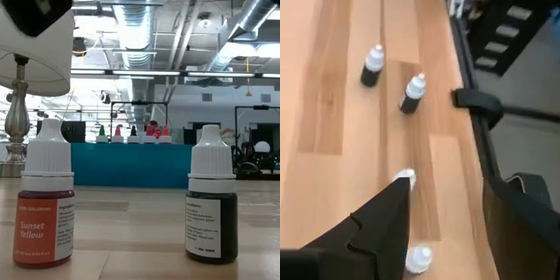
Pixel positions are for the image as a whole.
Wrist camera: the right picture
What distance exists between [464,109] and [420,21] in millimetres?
154

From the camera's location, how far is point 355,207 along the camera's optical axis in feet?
0.860

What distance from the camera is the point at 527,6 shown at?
58.5 cm

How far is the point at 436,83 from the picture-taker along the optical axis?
14.86 inches

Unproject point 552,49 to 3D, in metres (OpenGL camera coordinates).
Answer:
(0.989, 0.673, -2.321)

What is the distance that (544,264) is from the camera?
0.063 m

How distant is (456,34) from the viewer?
0.449m

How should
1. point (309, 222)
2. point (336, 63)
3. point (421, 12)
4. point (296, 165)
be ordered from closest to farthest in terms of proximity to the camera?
1. point (309, 222)
2. point (296, 165)
3. point (336, 63)
4. point (421, 12)

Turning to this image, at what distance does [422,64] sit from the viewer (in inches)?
15.29

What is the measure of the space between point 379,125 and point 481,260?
0.158 metres

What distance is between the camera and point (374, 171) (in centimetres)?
28.6

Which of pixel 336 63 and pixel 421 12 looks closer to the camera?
pixel 336 63

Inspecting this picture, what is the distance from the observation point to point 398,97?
1.133ft

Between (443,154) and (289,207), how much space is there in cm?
15.2

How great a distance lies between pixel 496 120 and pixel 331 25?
0.754 ft

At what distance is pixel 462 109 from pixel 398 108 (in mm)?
79

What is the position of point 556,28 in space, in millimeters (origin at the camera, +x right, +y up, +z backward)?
(1114, 910, -2537)

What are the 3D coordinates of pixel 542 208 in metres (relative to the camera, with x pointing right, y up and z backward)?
(0.031, -0.017, -0.078)

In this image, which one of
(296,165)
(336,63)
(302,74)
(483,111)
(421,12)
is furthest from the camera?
(421,12)

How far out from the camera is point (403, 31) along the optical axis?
0.413m

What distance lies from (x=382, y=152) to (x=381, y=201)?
216mm

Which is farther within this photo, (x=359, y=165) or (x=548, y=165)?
(x=548, y=165)

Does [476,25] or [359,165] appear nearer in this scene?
[359,165]
